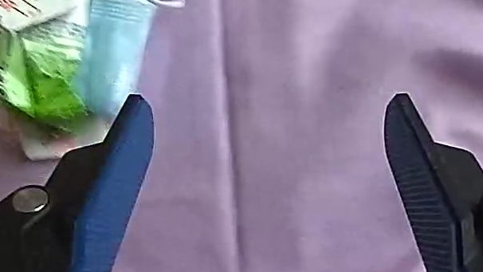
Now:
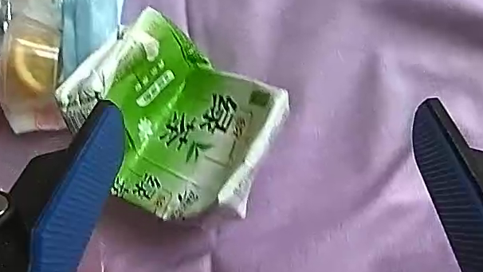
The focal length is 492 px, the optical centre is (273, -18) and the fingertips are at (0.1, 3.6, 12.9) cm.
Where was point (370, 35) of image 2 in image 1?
[423, 93]
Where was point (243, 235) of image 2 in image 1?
out of view
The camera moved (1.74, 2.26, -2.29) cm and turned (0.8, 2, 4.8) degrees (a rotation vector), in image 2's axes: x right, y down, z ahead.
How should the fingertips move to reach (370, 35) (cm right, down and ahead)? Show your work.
Same point in image 1: (423, 93)
Lens distortion: too large to triangulate
Depth by eye: about 24.0 cm
Right of the camera = (x - centre x) * depth / focal length = (370 - 273) * 24.0 / 492 = 4.7 cm
Down from the camera = (y - centre y) * depth / focal length = (35 - (-18)) * 24.0 / 492 = 2.6 cm
Offset = (right, down, depth) - fingertips = (4.7, 2.6, 24.0) - (0.1, 3.6, 12.9) = (4.6, -1.0, 11.1) cm
Would the fingertips close on that exact spot? no
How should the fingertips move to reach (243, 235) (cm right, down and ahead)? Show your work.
Same point in image 1: out of view, so can't triangulate
Depth by eye: about 20.6 cm
Right of the camera: about -1.4 cm
Down from the camera: about 11.7 cm
Offset = (right, down, depth) - fingertips = (-1.4, 11.7, 20.6) - (0.1, 3.6, 12.9) = (-1.5, 8.1, 7.7) cm
Would the fingertips close on that exact spot? no
